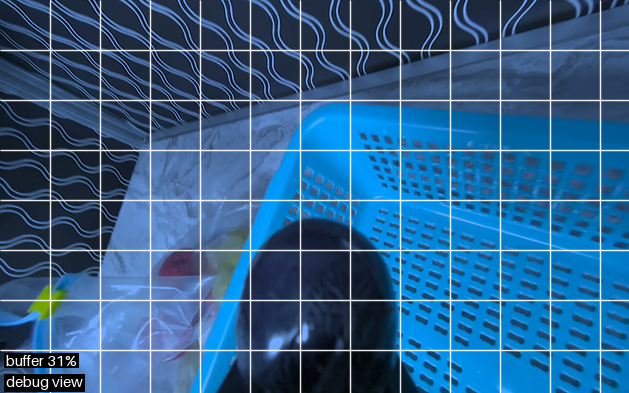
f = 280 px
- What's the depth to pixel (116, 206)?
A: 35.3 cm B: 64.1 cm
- B
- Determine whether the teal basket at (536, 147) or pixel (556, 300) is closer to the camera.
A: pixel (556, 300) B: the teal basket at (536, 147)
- B
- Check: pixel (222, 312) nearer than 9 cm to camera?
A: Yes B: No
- B
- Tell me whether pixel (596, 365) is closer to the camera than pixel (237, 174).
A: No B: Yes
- B
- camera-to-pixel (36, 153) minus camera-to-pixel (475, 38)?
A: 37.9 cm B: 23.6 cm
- B
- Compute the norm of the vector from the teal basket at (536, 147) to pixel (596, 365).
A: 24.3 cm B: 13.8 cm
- B
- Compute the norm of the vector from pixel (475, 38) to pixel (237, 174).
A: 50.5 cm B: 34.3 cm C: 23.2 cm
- B
